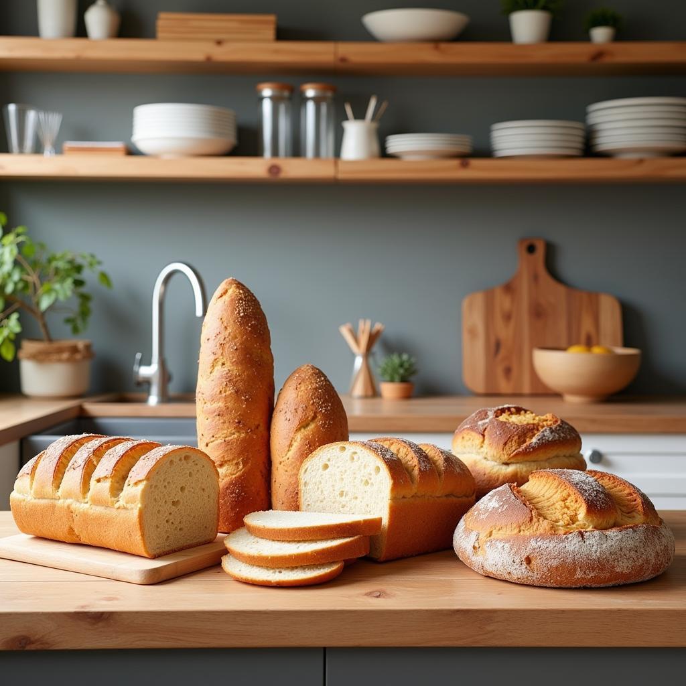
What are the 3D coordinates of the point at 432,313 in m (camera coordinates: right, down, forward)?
(0.31, -0.10, 3.02)

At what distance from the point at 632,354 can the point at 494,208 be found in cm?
70

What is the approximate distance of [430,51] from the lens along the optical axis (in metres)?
2.67

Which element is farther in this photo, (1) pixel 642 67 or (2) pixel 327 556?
(1) pixel 642 67

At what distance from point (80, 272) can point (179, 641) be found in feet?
6.96

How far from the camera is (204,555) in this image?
3.31 ft

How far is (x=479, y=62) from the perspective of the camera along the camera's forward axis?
2.69 m

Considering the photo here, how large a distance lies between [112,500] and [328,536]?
253 mm

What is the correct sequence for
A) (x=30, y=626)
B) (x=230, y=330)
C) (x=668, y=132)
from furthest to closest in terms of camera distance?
(x=668, y=132)
(x=230, y=330)
(x=30, y=626)

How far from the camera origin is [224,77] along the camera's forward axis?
297 centimetres

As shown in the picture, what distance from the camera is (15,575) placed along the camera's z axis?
981 mm

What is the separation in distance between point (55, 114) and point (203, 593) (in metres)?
2.23

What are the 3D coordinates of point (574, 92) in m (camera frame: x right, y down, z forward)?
(0.78, -0.85, 2.96)

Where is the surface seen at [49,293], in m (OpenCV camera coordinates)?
(-0.90, -0.15, 2.69)

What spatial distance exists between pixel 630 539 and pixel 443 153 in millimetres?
1951

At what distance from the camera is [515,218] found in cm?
300

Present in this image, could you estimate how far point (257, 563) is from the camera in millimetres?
961

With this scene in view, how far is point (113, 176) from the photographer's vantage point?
8.88ft

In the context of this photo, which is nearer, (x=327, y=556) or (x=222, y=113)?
(x=327, y=556)

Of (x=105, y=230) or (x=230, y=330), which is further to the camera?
(x=105, y=230)

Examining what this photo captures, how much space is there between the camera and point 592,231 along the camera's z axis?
3.00m

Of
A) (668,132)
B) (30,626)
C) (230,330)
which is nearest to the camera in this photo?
(30,626)

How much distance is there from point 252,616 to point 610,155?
2314 mm
